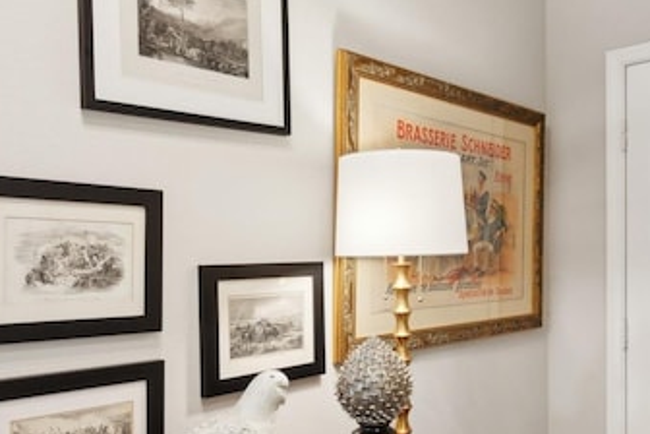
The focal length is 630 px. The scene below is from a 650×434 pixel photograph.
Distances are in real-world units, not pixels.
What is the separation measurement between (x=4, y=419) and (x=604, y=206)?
1999mm

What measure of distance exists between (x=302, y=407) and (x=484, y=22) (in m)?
1.47

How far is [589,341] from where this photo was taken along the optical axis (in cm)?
231

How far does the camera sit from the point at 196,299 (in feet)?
4.66

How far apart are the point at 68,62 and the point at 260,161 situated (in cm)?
45

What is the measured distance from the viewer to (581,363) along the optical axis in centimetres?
233

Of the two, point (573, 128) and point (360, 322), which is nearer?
point (360, 322)

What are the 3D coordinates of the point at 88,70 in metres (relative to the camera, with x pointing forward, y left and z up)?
(1.29, 0.44, 0.27)

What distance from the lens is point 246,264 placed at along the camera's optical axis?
1500 millimetres

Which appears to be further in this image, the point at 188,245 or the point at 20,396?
the point at 188,245

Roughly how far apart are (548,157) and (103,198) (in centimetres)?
178

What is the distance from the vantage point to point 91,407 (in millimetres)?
1260

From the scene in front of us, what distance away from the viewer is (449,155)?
4.86ft

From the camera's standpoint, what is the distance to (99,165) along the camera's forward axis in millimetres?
1314

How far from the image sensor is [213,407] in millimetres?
1440

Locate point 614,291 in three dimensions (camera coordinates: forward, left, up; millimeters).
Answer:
(2228, -1082, -278)

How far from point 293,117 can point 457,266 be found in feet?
2.57

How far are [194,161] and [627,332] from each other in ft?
5.51

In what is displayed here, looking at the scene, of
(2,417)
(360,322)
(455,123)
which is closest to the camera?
(2,417)

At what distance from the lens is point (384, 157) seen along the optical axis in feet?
4.74

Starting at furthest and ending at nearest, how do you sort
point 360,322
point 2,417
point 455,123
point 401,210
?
point 455,123, point 360,322, point 401,210, point 2,417

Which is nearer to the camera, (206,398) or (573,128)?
(206,398)

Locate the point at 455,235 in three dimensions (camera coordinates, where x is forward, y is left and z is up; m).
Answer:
(1.46, -0.31, -0.04)
